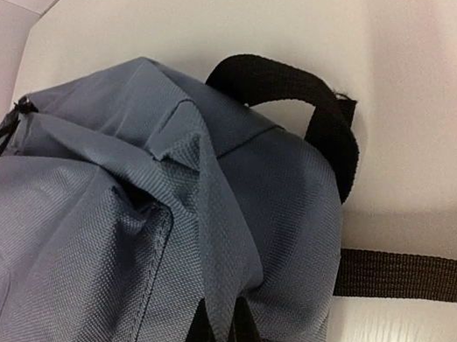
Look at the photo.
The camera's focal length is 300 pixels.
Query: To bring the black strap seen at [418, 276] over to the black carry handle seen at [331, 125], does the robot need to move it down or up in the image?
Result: up
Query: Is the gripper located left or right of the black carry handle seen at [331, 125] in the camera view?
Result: left
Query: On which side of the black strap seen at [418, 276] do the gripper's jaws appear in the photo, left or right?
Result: left
